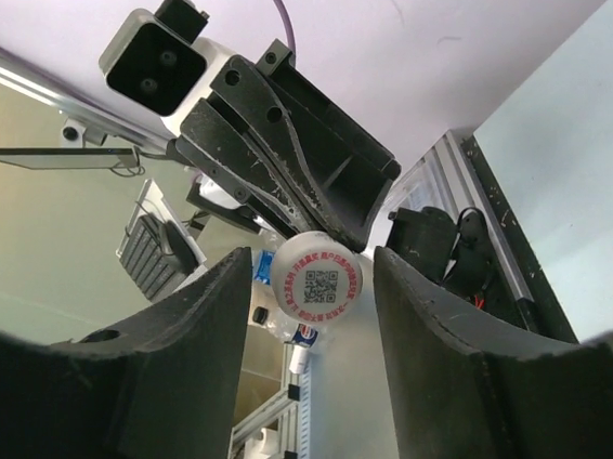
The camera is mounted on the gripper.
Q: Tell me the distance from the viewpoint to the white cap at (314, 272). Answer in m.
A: Approx. 0.138 metres.
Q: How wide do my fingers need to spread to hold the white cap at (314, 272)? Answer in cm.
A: Approx. 3.1 centimetres.
